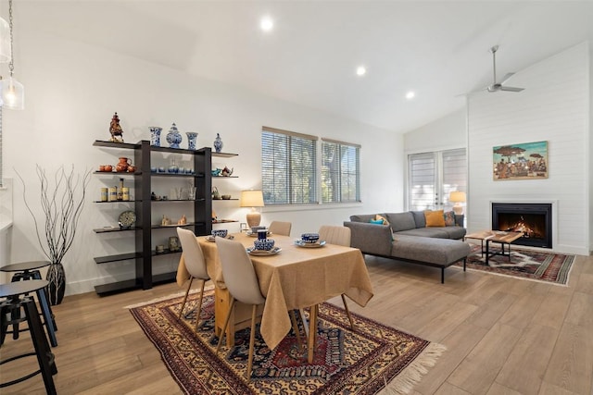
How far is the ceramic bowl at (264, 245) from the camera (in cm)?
220.7
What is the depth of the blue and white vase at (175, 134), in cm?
402.7
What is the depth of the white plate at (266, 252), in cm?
216.6
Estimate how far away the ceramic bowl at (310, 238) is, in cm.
246.3
